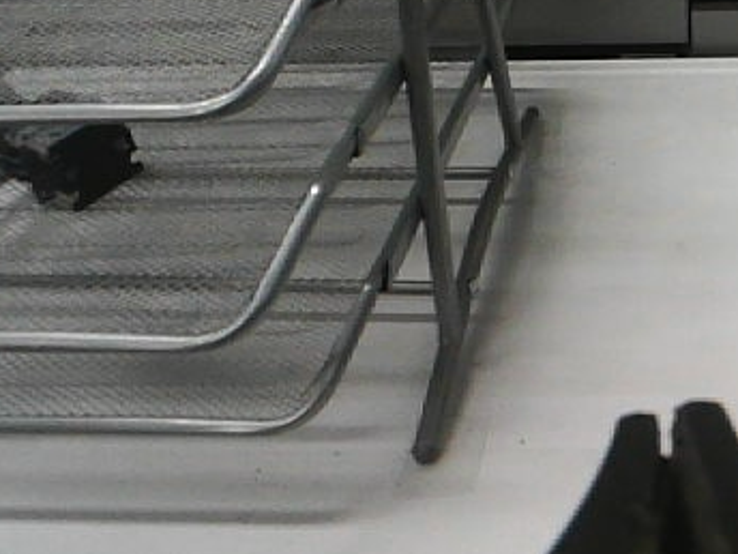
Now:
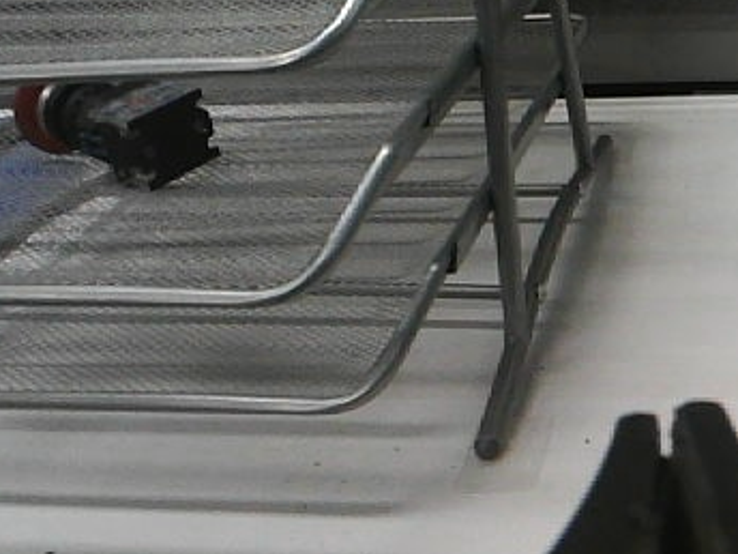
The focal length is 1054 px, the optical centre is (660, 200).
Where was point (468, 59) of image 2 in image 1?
[393, 77]
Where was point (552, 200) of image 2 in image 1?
[483, 184]
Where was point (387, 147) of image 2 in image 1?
[316, 185]
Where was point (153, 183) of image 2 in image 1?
[77, 203]
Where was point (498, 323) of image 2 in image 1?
[432, 317]
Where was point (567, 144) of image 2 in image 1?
[495, 117]
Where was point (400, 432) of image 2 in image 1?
[338, 435]
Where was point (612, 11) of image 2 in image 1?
out of view
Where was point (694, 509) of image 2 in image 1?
on the gripper
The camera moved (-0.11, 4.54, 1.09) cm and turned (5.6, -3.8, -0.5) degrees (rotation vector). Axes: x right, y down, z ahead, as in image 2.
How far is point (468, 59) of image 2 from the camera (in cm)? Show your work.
Match in image 1: (393, 77)
Lens distortion: small
Corrected for the turn = (393, 77) rotated by (-5.6, 3.8, 0.5) degrees = (468, 180)
Disparity in y = 180 - 59 = 121 px
Pixels from centre = 180 - 200 = -20 px
Depth = (focal length * move down - pixels from centre * move ahead) / disparity = (1054 * 4.54 - (-20) * 1.09) / 121 = (4785.16 - (-21.8)) / 121 = 4806.96 / 121 = 39.7 cm
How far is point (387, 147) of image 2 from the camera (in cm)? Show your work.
Match in image 1: (316, 185)
Lens distortion: small
Corrected for the turn = (316, 185) rotated by (-5.6, 3.8, 0.5) degrees = (391, 285)
Disparity in y = 285 - 147 = 138 px
Pixels from centre = 285 - 200 = 85 px
Depth = (focal length * move down - pixels from centre * move ahead) / disparity = (1054 * 4.54 - 85 * 1.09) / 138 = (4785.16 - 92.65) / 138 = 4692.51 / 138 = 34.0 cm
